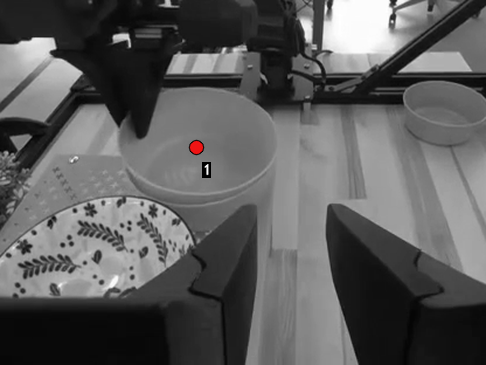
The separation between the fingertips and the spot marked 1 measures 22.4 cm.
